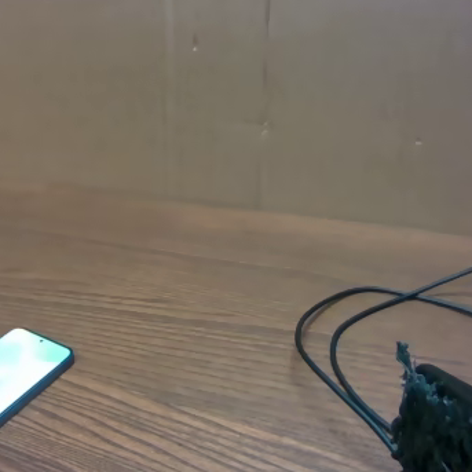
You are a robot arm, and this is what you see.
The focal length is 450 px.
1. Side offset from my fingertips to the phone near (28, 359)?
Left 136 mm
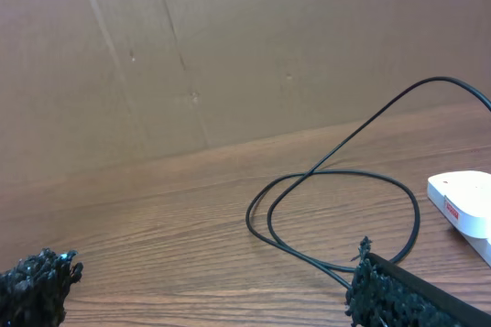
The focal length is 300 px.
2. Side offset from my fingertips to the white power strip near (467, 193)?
Right 248 mm
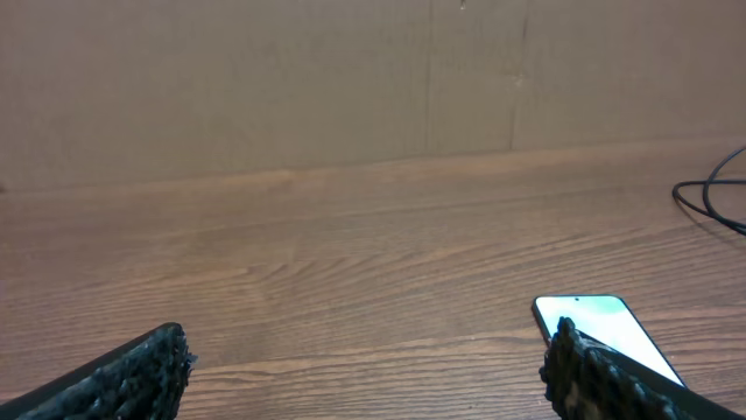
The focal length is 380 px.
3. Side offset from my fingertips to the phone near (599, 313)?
Right 186 mm
